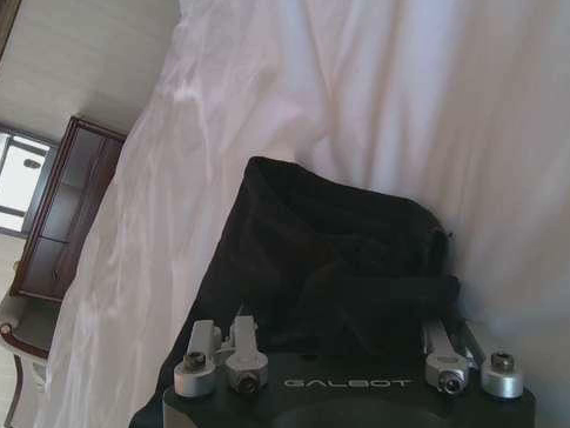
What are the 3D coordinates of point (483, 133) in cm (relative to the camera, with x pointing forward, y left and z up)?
(15.1, -6.7, 2.7)

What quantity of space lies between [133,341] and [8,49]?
321.8cm

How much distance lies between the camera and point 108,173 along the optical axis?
290.3 cm

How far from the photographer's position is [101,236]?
107.0 cm

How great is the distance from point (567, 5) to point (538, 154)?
0.152 feet

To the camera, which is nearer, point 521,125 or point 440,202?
point 521,125

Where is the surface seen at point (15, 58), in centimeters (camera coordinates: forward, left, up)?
(303.0, 173.1, 100.6)

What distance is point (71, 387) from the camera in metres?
0.71

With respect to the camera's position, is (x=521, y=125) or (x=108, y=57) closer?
(x=521, y=125)

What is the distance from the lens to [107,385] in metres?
0.52

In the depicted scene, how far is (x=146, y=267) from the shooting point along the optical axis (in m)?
0.54

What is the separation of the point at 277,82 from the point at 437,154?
0.585 feet

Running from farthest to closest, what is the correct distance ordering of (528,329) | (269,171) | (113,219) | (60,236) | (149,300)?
(60,236)
(113,219)
(149,300)
(269,171)
(528,329)

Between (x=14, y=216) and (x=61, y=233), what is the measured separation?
0.56 meters

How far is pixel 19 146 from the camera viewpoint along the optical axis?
10.260 ft

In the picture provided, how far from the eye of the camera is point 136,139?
1262mm

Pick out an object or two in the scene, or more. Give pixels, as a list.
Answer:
- black fabric [315, 240]

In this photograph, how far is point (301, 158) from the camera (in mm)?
266
